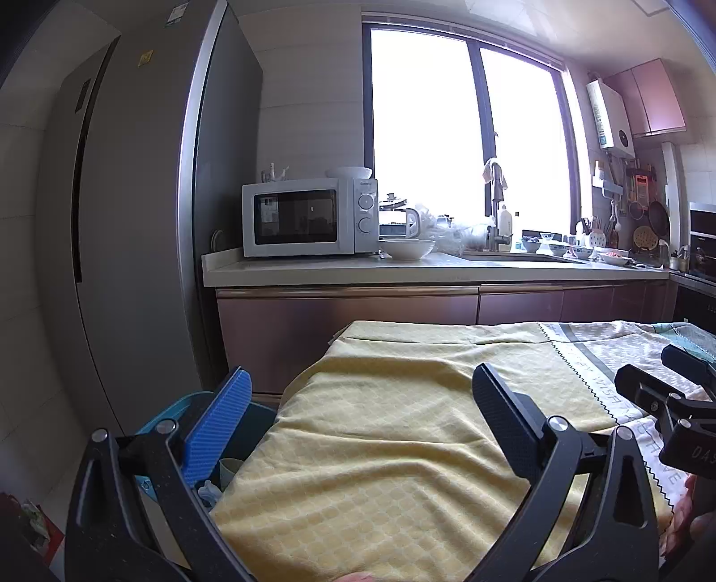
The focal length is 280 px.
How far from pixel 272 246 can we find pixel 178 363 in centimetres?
46.5

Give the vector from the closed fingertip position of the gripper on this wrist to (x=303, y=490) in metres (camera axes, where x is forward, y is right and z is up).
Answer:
(0.025, -0.041, -0.110)

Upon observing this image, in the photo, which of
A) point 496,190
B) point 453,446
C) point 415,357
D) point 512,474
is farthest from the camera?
point 496,190

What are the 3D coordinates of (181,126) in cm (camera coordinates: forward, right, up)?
(48.6, -44.5, 40.2)

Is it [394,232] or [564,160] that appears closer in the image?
[394,232]

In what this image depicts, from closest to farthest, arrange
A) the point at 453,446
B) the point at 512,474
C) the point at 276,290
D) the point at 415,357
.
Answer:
the point at 512,474 → the point at 453,446 → the point at 415,357 → the point at 276,290

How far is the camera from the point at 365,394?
0.293 meters

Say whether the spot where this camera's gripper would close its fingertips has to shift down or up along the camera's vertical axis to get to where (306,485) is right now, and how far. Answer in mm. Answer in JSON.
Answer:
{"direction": "down", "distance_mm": 108}

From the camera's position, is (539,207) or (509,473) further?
(539,207)

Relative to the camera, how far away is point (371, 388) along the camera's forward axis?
0.305 metres

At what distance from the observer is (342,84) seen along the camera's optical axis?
41.91 inches

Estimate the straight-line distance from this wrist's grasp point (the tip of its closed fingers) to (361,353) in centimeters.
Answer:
25.4

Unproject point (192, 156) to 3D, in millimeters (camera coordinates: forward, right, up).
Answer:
(565, -445, 348)

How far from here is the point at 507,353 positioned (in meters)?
0.373

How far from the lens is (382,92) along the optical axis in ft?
3.905

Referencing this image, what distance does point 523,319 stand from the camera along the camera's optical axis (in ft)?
2.386

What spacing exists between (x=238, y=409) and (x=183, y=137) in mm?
705

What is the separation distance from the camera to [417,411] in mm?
257

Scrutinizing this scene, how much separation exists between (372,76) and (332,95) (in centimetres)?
28.4

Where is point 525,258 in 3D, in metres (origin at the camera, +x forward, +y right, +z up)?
(1.152, 0.785, 0.147)

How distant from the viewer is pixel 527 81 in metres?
1.169

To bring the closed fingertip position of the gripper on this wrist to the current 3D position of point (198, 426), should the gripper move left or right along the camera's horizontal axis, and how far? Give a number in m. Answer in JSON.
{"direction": "left", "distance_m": 0.051}

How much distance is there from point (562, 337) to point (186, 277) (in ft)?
2.749

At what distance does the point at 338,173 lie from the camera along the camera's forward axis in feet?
2.975

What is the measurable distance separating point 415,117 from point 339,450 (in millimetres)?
1490

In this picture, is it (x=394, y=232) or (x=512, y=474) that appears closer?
(x=512, y=474)

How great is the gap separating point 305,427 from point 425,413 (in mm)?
118
